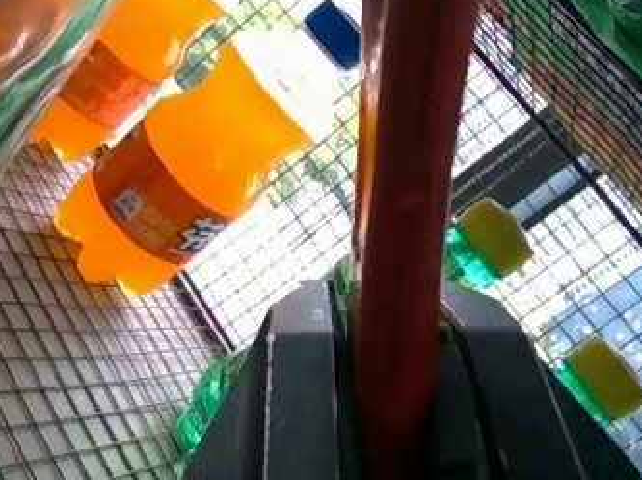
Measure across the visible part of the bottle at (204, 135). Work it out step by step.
True size: about 5.6 cm
Edges: (169, 99), (259, 192)
Size in the image = sqrt((259 - 169)^2 + (192 - 99)^2) = 129 px
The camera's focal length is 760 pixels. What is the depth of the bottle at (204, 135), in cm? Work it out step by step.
Depth = focal length * true size / size in the image = 760 * 5.6 / 129 = 33.0 cm
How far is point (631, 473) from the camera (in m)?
0.06
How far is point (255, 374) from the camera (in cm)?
7.3
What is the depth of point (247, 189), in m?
0.34
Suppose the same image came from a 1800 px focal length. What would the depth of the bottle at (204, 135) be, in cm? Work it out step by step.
Depth = focal length * true size / size in the image = 1800 * 5.6 / 129 = 78.1 cm
